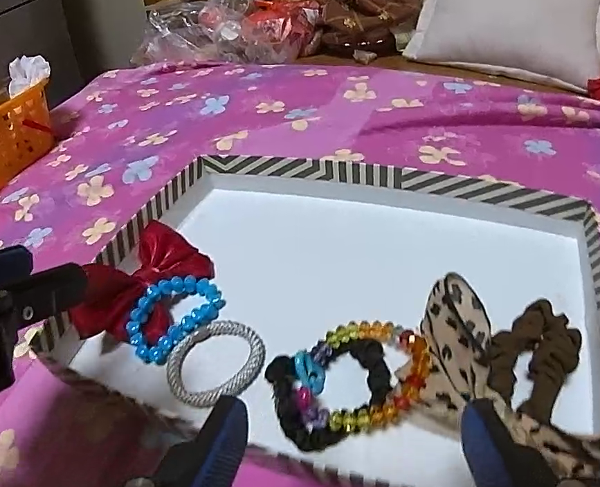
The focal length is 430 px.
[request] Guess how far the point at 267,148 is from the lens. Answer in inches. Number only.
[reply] 16.7
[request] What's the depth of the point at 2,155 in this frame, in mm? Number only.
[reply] 537
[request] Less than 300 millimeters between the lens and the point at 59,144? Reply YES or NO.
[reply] NO
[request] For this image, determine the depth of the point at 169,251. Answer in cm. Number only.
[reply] 29.9
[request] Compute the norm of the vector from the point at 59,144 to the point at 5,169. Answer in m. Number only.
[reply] 0.106
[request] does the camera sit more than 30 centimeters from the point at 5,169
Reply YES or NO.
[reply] YES
